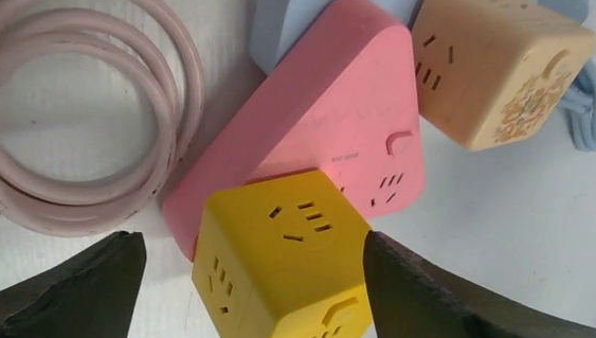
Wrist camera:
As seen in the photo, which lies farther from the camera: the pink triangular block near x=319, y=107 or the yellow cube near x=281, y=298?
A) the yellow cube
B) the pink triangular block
B)
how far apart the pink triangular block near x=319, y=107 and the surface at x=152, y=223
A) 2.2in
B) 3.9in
B)
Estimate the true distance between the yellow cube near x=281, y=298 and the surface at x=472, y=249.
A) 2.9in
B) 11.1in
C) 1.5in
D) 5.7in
B)
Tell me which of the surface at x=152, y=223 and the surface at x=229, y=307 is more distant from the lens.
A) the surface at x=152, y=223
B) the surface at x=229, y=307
A)
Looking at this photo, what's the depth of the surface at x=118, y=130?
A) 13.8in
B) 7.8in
B)
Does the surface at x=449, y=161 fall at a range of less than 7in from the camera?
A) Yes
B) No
B)
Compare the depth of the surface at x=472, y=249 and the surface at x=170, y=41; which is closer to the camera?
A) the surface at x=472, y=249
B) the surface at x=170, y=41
B)
